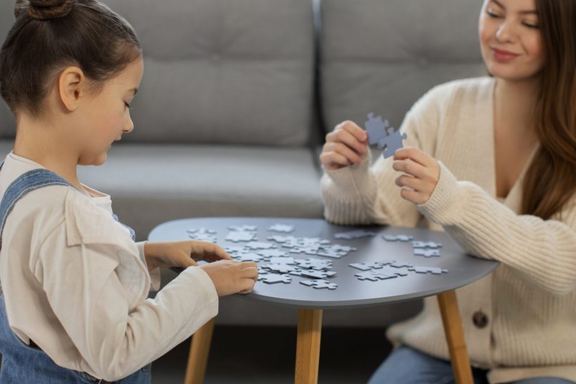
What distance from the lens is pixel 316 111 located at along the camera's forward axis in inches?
115

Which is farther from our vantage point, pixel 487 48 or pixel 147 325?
pixel 487 48

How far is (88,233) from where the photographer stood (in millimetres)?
1003

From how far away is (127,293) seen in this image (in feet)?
3.55

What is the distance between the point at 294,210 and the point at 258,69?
30.3 inches

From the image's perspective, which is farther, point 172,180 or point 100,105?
point 172,180

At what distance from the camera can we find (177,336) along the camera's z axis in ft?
3.55

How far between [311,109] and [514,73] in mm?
1150

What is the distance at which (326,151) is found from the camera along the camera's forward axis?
62.8 inches

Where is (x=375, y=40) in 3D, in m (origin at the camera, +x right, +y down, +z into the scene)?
(0.30, -0.53, 2.68)

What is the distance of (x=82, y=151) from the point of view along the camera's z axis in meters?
1.11

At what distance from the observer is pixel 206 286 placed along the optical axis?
1.12 m

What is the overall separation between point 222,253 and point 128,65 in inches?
14.2

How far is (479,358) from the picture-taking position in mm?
1675

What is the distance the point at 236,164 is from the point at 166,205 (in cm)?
37

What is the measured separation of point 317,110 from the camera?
291 cm

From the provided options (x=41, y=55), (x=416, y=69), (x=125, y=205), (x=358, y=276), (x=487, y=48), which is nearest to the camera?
(x=41, y=55)

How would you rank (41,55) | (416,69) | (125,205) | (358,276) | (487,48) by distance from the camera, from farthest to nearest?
(416,69), (125,205), (487,48), (358,276), (41,55)

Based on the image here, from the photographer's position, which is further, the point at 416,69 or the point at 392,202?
the point at 416,69

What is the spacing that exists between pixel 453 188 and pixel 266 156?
1.19 metres

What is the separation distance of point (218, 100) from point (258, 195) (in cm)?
66

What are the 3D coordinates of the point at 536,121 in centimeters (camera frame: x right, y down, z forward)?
(54, -15, 170)

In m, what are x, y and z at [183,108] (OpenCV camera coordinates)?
(-0.36, -0.28, 2.64)
